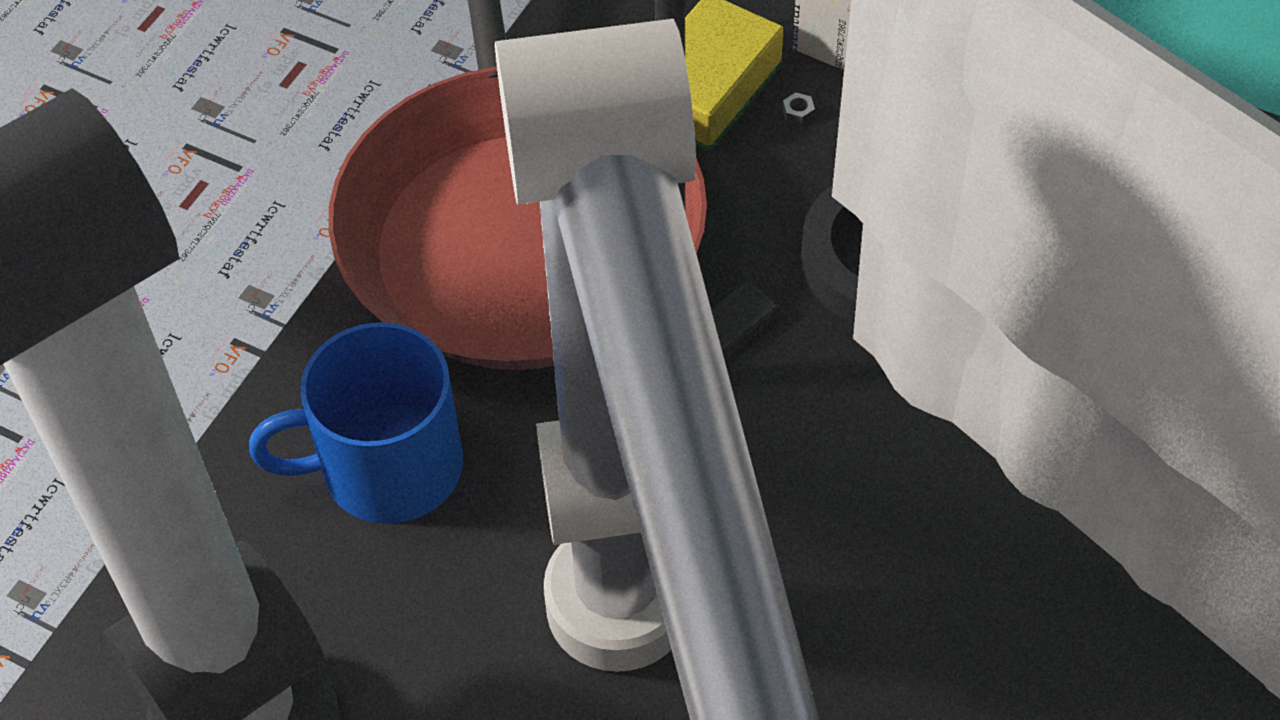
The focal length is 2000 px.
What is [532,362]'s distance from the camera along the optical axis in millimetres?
1214

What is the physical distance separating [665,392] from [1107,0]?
1075mm

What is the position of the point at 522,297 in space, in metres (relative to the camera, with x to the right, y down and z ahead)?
(-0.075, -0.040, 1.274)

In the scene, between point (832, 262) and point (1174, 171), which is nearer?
point (1174, 171)

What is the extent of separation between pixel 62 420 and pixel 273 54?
152.1 centimetres

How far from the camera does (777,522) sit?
3.878 feet

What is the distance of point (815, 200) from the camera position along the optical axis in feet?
4.229

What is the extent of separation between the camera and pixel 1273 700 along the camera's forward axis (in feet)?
3.647

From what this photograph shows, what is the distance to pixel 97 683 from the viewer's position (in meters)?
1.131

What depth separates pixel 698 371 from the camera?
0.745 meters

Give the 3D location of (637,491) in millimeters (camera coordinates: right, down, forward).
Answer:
(-1, 50, 754)

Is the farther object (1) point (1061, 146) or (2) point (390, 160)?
(2) point (390, 160)

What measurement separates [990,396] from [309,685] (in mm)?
400

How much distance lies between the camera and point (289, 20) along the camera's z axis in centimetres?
230.1

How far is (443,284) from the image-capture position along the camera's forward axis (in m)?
1.281

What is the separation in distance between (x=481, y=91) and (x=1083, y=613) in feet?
1.710

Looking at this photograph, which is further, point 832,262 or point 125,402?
point 832,262
